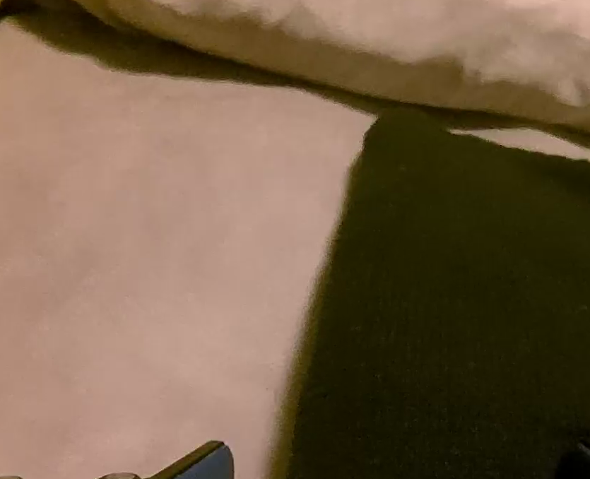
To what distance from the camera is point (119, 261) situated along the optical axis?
0.839 ft

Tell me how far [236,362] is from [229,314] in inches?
1.04

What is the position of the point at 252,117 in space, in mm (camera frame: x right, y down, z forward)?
(-31, -85, 364)

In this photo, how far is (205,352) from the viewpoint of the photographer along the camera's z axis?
22.1cm

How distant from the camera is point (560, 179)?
262mm

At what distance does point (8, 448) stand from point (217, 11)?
315mm

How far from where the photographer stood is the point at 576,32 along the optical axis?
0.365 meters

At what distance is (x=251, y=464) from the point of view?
0.608 ft

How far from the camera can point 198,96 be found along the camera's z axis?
37.9 centimetres

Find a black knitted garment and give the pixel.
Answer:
(512,304)

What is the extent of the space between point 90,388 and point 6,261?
95mm

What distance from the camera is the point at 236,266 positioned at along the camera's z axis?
0.260 metres

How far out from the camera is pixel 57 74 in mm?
397

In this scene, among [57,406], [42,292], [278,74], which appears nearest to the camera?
[57,406]

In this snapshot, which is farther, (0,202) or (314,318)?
(0,202)

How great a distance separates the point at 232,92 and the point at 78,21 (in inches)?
9.03

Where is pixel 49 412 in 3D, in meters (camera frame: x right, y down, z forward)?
(-0.103, 0.065, 0.191)

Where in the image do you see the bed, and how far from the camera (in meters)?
[67,247], 0.259 meters

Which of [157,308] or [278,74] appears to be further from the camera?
[278,74]
